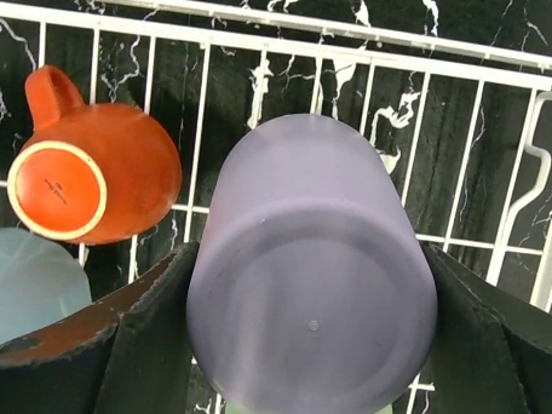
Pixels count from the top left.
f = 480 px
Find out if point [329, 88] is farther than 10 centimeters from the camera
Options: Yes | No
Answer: Yes
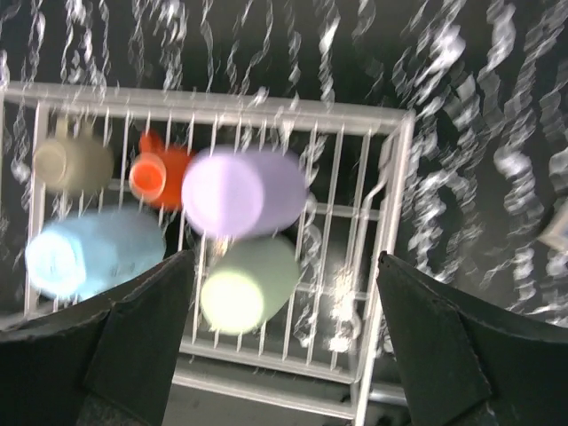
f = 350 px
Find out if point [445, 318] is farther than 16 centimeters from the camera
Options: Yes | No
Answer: No
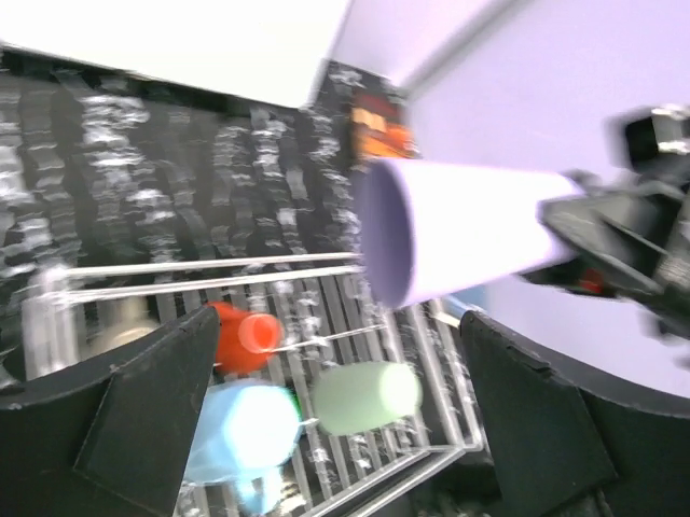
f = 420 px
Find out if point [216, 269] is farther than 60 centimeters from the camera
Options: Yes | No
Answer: No
